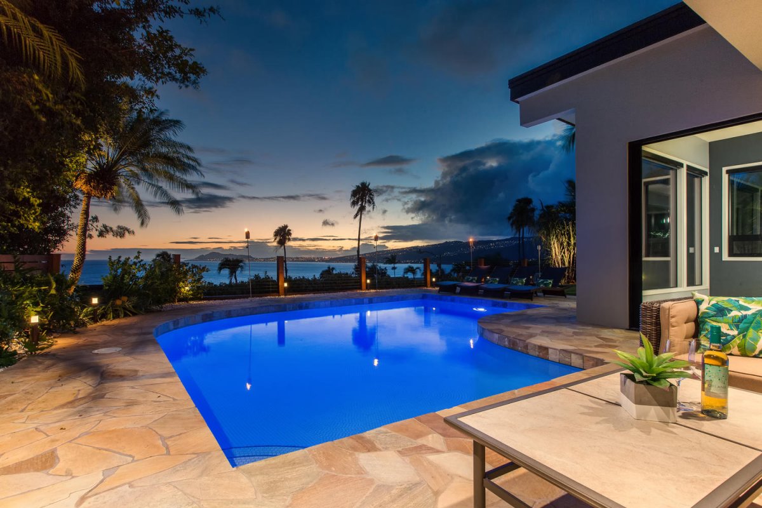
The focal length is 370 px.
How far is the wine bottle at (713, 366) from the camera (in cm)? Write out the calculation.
Endpoints: (716, 324), (714, 418)
True span ≈ 37.7 cm
Span in pixels = √((716 - 714)² + (418 - 324)²) = 94 px
Depth = focal length × true span / span in pixels = 370 × 37.7 / 94 = 148.4 cm
